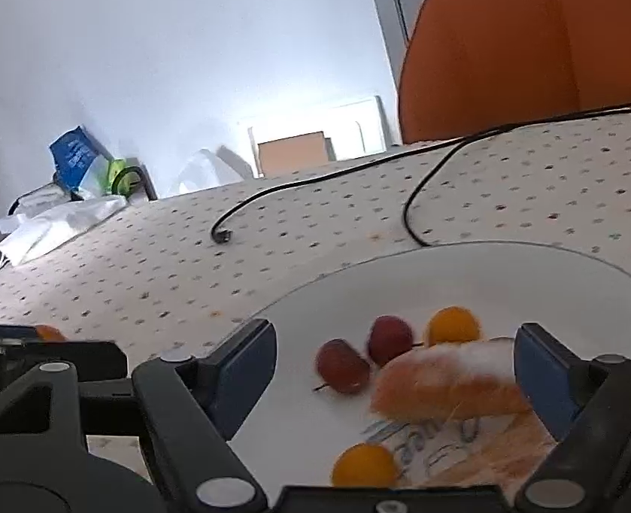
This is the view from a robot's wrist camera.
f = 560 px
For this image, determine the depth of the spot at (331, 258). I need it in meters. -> The depth is 0.396 m.
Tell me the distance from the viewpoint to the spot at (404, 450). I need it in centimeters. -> The spot at (404, 450) sits about 21.7 cm away.
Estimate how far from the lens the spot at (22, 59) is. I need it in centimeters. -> Roughly 194.7 cm.
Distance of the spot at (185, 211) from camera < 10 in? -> no
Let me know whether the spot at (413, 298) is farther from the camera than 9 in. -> yes
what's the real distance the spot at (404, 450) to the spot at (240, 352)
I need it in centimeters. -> Somewhere around 12.8 cm.
